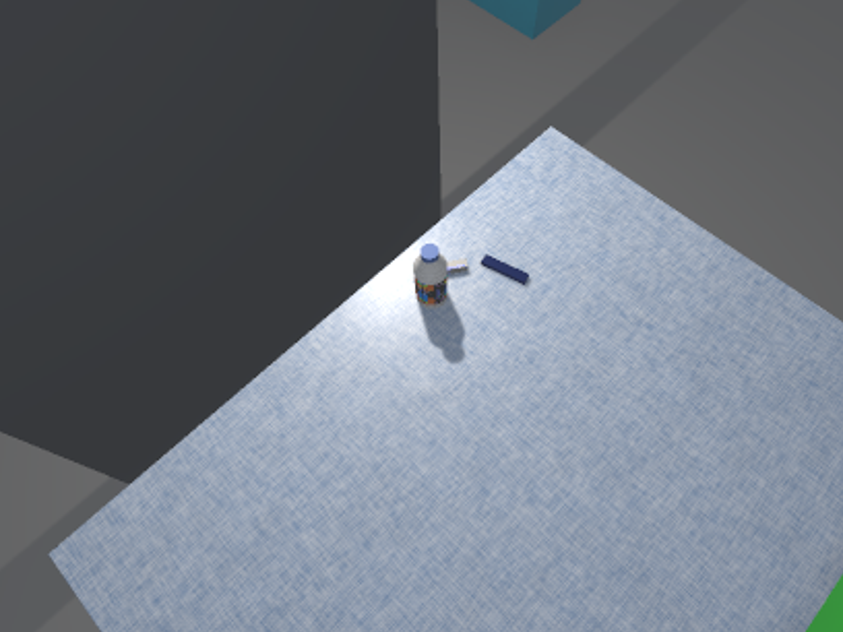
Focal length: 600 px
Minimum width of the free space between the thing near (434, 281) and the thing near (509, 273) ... 0.082 metres
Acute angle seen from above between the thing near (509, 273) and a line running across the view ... 30°
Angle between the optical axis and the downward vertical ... 27°
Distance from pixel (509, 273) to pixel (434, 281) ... 0.171 metres
